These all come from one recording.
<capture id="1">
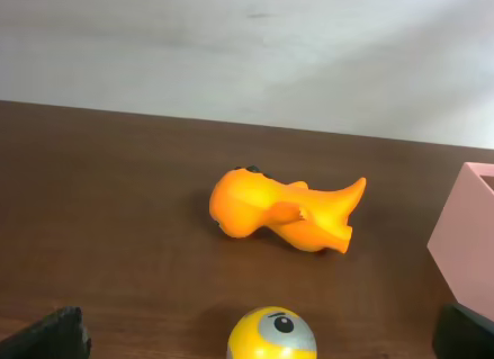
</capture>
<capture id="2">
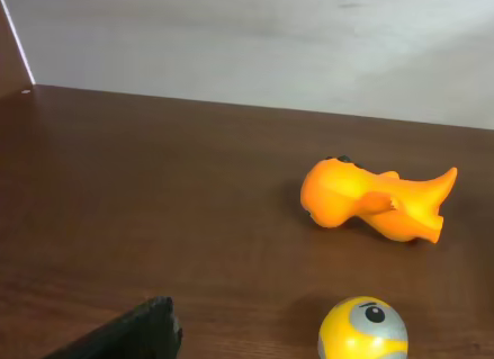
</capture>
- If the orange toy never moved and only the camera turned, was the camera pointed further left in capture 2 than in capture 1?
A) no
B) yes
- B) yes
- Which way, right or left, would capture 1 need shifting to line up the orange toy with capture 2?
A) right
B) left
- A) right
